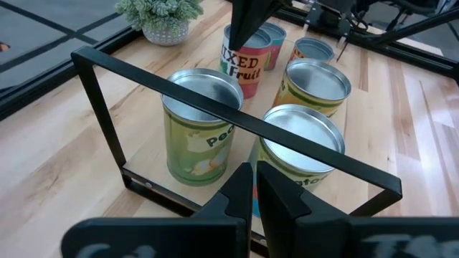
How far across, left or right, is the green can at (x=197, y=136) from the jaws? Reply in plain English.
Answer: The off-center distance of the green can at (x=197, y=136) from the gripper centerline is 3.8 cm left.
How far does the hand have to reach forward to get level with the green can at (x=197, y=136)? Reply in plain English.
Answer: Along the gripper's pointing direction, the green can at (x=197, y=136) lies ahead of the fingertips by 7.6 cm.
